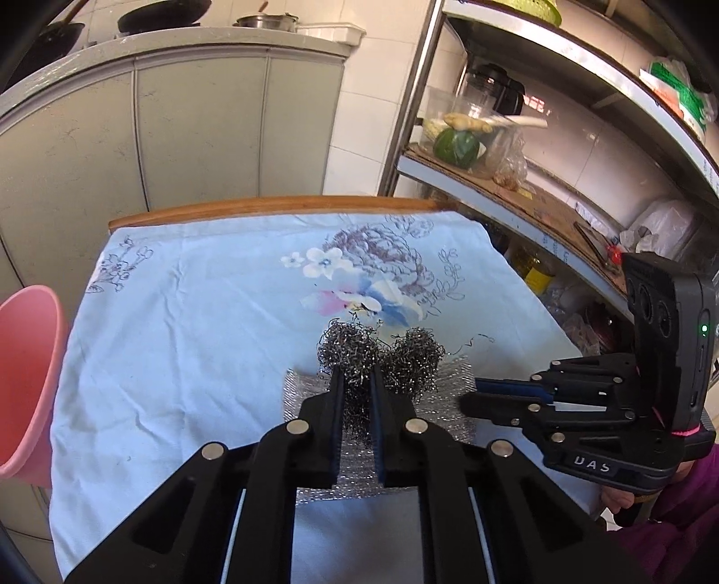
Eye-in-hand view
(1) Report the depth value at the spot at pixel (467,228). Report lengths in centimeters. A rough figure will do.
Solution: 35
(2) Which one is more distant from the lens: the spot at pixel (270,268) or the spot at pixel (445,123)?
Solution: spot at pixel (445,123)
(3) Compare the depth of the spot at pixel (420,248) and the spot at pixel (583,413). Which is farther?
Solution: spot at pixel (420,248)
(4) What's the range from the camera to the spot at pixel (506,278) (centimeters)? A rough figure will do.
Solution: 32
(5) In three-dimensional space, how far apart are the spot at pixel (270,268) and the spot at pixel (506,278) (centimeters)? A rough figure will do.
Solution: 28
